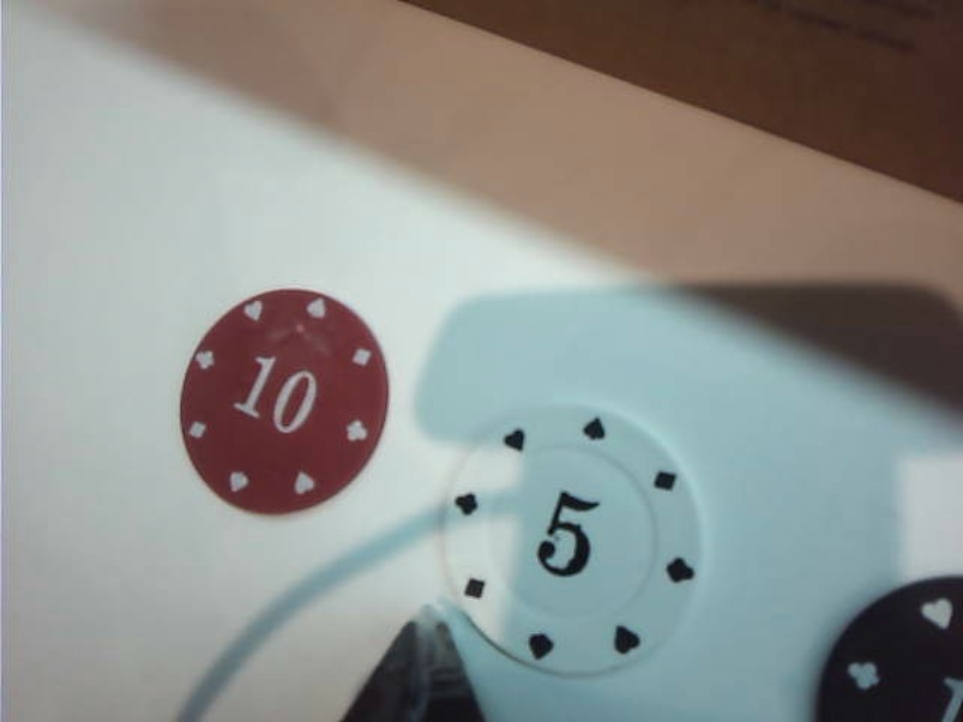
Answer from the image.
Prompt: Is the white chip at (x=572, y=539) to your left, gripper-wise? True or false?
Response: false

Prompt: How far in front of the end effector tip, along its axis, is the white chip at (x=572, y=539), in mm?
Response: 12 millimeters

